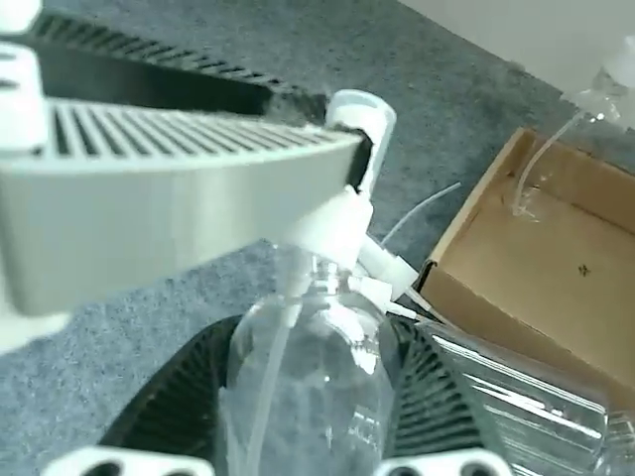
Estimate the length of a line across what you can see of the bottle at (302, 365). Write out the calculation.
Actual span ≈ 3.8 cm
Edge pixels: (229, 357), (394, 377)
Span in the image = √((394 − 229)² + (377 − 357)²) = 166 px
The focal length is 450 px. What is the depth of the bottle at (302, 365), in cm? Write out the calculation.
Depth = focal length × actual span / span in the image = 450 × 3.8 / 166 = 10.3 cm
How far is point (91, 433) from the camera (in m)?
0.21
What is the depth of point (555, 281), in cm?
29.7
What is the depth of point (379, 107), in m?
0.12
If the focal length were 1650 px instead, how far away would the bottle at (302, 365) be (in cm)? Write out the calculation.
Depth = focal length × actual span / span in the image = 1650 × 3.8 / 166 = 37.8 cm
